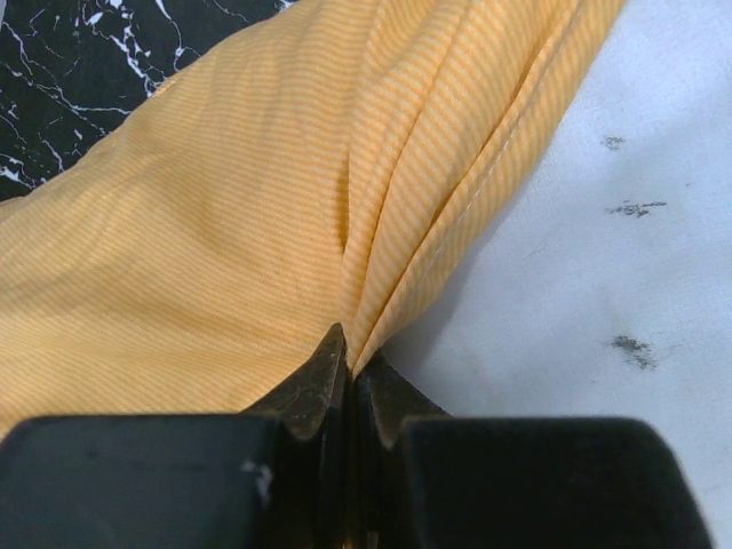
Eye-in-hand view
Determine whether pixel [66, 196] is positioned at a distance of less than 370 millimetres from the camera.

yep

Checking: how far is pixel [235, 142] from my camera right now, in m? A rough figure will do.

Somewhere near 0.16 metres.

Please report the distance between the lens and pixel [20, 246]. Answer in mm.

Maybe 188 millimetres.

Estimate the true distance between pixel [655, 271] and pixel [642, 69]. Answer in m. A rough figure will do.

~0.05 metres

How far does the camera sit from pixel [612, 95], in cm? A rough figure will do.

About 11 centimetres from the camera.

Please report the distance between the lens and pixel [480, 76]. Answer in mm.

Depth: 102 millimetres.

